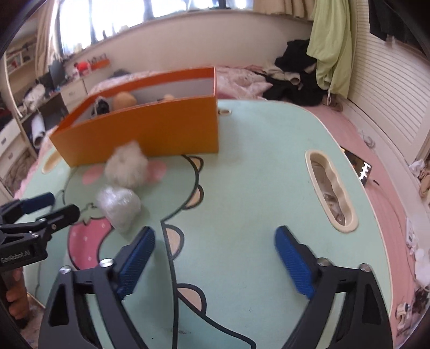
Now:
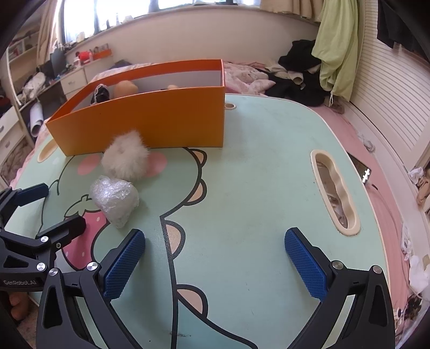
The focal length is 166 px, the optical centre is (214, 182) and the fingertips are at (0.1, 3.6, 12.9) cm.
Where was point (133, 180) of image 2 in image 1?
[134, 187]
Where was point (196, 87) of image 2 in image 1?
[190, 98]
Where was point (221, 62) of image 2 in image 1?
[214, 70]
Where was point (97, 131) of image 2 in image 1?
[99, 143]
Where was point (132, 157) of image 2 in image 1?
[133, 166]
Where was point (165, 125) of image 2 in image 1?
[161, 135]
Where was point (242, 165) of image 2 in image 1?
[238, 169]
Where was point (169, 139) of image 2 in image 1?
[168, 148]
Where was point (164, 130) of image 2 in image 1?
[161, 140]
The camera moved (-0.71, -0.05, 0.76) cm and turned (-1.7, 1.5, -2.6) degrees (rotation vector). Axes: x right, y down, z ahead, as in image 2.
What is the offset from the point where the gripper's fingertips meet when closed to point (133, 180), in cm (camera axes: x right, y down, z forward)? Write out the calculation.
In image 1: (134, 187)
Lens distortion: small
With the camera's turn undone = (134, 187) rotated by (1.7, -1.5, 2.6) degrees = (129, 178)
Shift in x = 129 − 133 = -4 px, too small to triangulate
Estimated depth ≈ 12.7 cm
Right of the camera ≈ -6.8 cm
Down from the camera ≈ -0.2 cm
From the fingertips = (right, down, depth) − fingertips = (-6.8, -0.2, 12.7) − (0.1, 3.6, 12.9) = (-6.9, -3.8, -0.2) cm
Would the fingertips close on that exact spot? no
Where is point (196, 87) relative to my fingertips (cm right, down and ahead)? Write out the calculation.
In image 1: (190, 98)
Lens distortion: too large to triangulate
Estimated depth ≈ 11.7 cm
Right of the camera ≈ -1.4 cm
Down from the camera ≈ -7.6 cm
From the fingertips = (right, down, depth) − fingertips = (-1.4, -7.6, 11.7) − (0.1, 3.6, 12.9) = (-1.5, -11.2, -1.2) cm
Would the fingertips close on that exact spot? no
